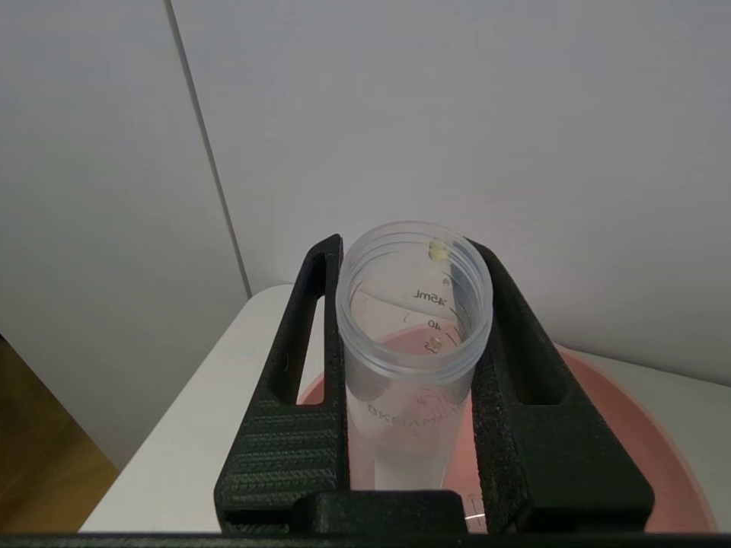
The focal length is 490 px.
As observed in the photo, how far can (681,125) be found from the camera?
201 mm

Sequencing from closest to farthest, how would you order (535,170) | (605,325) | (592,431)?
(592,431) < (535,170) < (605,325)

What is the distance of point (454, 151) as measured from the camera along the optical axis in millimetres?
242

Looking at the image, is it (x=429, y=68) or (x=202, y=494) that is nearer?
(x=429, y=68)

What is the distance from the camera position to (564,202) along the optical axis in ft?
0.794

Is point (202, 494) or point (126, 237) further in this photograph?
point (126, 237)

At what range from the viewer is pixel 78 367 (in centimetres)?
59.3

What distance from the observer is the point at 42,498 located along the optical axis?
1067 millimetres

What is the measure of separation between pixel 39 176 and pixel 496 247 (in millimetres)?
320

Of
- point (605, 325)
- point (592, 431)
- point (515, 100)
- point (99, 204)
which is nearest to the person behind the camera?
point (592, 431)

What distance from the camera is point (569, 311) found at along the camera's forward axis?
0.289 metres

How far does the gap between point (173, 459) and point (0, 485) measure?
116.1 cm

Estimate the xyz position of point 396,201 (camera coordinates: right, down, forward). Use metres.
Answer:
(0.017, -0.041, 0.275)

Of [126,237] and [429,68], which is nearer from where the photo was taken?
[429,68]

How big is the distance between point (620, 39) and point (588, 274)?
0.123m

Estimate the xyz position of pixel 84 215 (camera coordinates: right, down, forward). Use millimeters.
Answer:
(-211, -44, 364)

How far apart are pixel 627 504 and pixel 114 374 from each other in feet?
2.021

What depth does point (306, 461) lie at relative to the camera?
0.231 ft

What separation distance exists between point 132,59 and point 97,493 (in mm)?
1109

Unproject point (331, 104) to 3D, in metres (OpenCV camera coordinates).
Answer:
(-0.017, -0.085, 0.244)

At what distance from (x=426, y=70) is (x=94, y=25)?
6.83 inches

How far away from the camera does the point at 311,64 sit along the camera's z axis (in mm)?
232

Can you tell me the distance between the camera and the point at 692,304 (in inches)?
10.17
